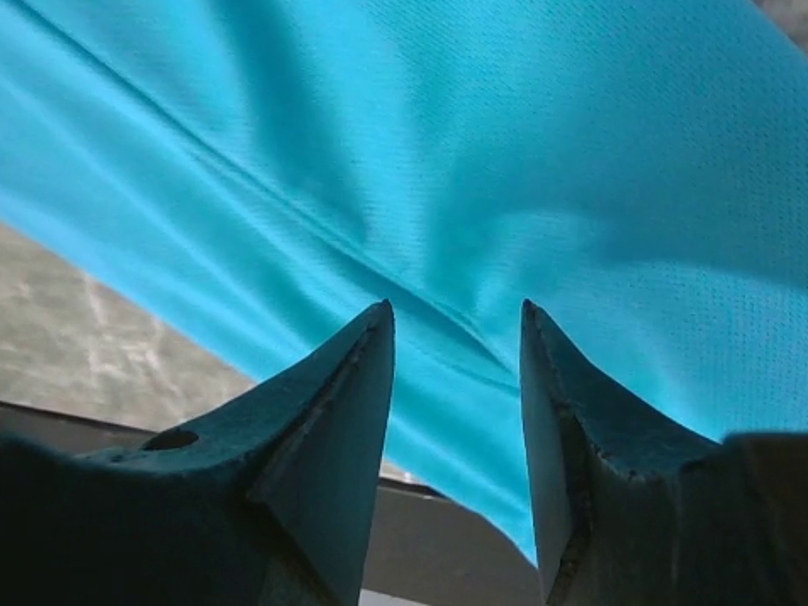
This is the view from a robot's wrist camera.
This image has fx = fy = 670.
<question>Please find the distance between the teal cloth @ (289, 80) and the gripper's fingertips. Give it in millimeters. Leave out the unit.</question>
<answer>72</answer>
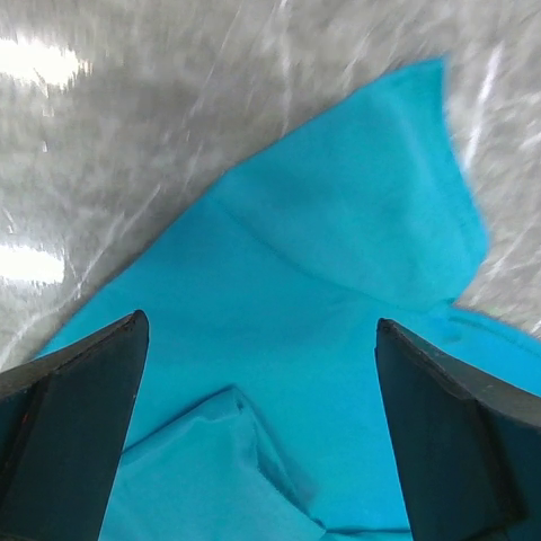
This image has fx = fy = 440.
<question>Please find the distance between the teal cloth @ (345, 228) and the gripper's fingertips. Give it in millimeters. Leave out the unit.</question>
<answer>121</answer>
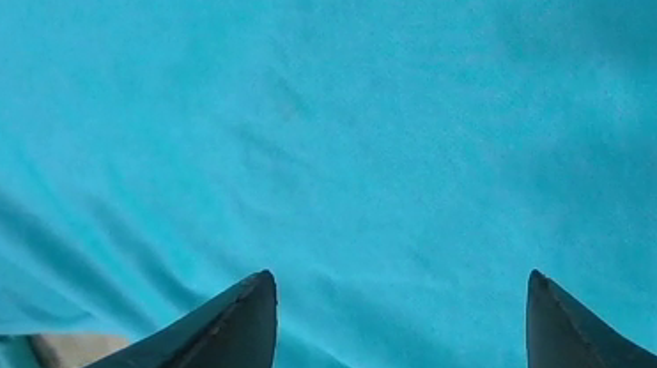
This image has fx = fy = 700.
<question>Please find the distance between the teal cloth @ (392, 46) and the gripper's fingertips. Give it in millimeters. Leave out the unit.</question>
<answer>94</answer>
